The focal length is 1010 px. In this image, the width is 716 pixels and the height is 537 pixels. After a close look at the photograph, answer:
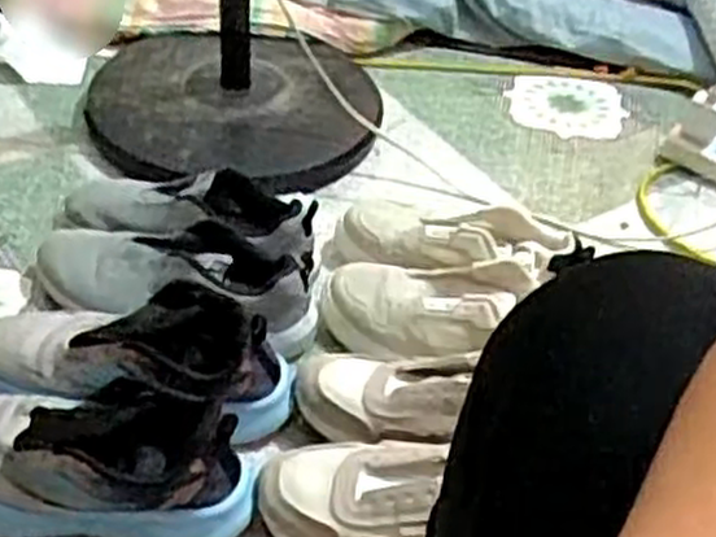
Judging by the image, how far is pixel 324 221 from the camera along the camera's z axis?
118.6 centimetres

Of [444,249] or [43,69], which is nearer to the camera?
[444,249]

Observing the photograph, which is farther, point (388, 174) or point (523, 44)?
point (523, 44)

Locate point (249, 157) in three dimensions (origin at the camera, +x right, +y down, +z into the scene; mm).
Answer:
(-131, -135, 1229)

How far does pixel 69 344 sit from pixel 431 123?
0.615m

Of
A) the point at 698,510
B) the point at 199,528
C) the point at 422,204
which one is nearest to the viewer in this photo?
the point at 698,510

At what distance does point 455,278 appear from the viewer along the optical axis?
0.973m

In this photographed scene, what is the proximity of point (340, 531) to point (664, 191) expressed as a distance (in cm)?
62.5

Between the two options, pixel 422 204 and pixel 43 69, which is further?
pixel 43 69

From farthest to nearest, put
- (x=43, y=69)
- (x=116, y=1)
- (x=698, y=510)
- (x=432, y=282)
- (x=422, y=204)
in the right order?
(x=116, y=1) > (x=43, y=69) > (x=422, y=204) > (x=432, y=282) > (x=698, y=510)

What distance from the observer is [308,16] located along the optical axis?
1401 mm

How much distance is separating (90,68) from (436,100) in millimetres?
464

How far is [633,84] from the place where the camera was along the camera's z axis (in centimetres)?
136.5

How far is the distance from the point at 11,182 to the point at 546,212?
0.624m

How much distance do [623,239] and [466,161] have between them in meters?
0.229

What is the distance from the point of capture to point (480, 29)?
1427 millimetres

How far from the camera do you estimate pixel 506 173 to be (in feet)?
4.103

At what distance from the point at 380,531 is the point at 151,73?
0.741 meters

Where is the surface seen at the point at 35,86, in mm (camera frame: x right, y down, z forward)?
(-420, -238, 1329)

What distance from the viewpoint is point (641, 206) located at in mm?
1167

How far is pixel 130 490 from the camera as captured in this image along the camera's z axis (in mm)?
778

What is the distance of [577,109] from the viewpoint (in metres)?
1.330

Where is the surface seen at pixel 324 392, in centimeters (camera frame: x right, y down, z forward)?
(-2.9, 10.8, 87.8)
